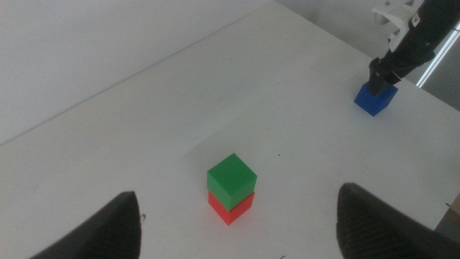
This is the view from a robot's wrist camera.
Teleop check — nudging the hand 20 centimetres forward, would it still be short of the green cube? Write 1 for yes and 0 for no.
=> 1
